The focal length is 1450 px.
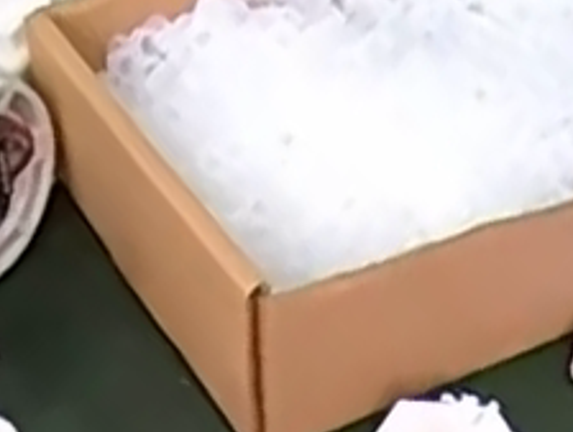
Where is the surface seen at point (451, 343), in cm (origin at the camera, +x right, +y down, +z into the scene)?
(4.0, 3.1, 35.3)

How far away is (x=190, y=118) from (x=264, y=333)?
0.082 meters

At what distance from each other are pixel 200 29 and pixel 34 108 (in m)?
0.050

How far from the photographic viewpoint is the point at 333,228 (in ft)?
1.131

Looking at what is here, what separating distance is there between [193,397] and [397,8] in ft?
0.446

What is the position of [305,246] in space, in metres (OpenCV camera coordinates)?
(0.005, 0.007, 0.341)

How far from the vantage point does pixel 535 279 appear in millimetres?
351

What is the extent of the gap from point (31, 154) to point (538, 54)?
5.43 inches

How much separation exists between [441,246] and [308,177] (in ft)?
0.154

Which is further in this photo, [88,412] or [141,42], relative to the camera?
[141,42]

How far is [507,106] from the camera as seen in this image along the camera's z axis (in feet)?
1.230

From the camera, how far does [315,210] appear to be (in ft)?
1.147

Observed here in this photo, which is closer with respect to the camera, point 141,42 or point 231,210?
point 231,210

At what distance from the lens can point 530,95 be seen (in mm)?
378

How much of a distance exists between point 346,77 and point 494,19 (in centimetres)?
5.6

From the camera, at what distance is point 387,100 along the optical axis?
0.376m

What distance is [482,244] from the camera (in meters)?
0.333

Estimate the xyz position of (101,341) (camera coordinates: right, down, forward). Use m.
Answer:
(-0.048, 0.032, 0.376)

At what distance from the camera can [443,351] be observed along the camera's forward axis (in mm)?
354

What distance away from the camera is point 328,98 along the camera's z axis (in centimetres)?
38.0
